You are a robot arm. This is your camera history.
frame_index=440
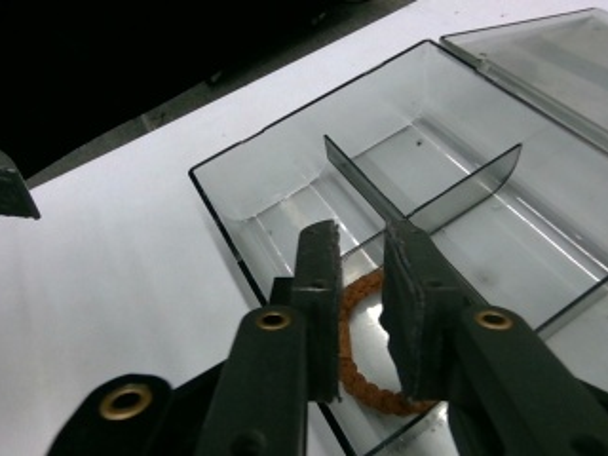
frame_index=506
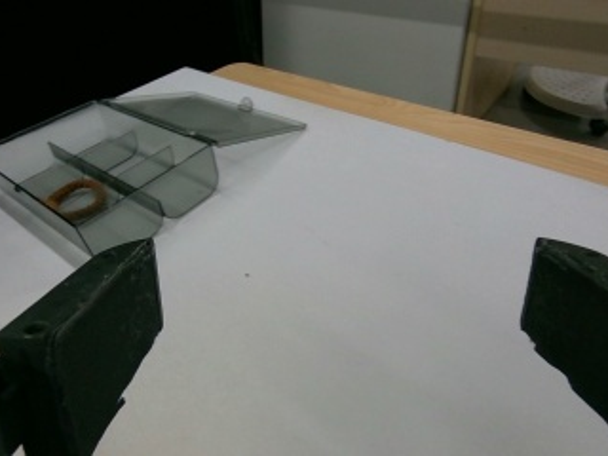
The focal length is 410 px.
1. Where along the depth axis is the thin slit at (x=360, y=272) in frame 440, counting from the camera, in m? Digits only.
0.167
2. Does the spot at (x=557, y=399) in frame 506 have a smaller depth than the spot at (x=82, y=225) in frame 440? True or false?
true
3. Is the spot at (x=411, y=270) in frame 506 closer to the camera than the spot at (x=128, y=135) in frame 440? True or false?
true
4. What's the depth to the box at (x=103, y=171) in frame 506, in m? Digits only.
0.357
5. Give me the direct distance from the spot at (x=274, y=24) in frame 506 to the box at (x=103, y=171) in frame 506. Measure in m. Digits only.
1.539
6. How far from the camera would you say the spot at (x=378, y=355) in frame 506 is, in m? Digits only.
0.226
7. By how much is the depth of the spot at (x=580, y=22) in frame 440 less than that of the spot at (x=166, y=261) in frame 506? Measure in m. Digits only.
0.070
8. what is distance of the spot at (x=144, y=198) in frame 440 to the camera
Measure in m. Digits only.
0.234
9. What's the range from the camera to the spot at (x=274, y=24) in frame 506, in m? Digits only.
1.679
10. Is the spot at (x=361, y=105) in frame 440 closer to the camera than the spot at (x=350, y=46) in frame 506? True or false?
true
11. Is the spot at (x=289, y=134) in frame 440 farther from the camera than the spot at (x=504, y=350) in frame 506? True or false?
false
